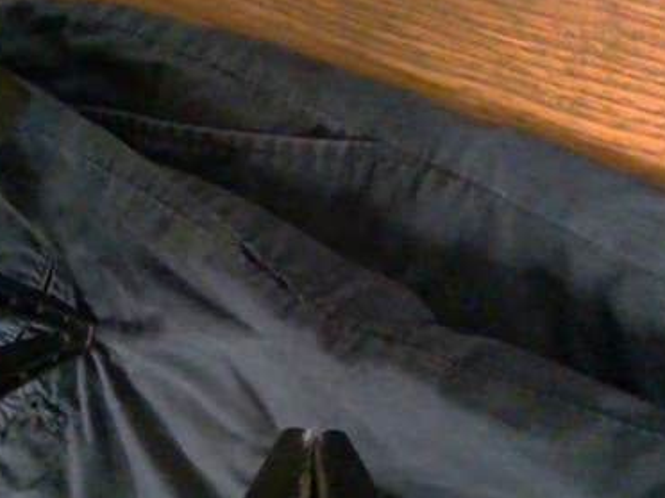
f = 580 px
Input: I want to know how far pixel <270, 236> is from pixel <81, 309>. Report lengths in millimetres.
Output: 95 mm.
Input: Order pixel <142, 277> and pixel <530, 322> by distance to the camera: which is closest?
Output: Pixel <530, 322>.
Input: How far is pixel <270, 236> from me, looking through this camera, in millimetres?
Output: 191 mm.
